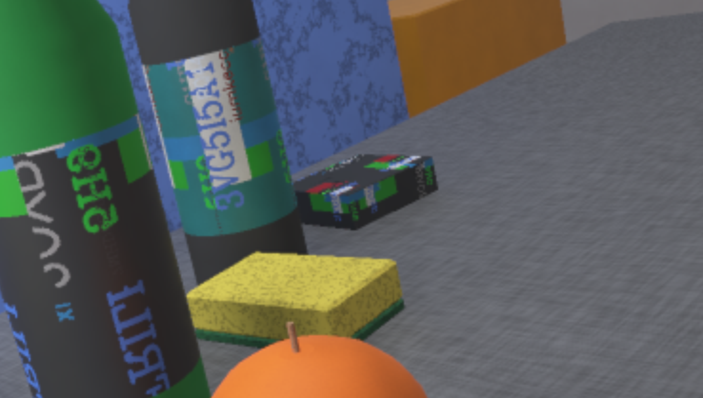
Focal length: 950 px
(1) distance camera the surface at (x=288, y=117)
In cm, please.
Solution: 136.8
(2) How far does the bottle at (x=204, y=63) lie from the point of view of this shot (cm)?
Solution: 55.1
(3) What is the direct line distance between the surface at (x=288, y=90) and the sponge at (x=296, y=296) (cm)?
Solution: 90.3
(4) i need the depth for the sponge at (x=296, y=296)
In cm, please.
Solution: 49.0
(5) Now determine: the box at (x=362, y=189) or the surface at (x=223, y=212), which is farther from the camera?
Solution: box at (x=362, y=189)
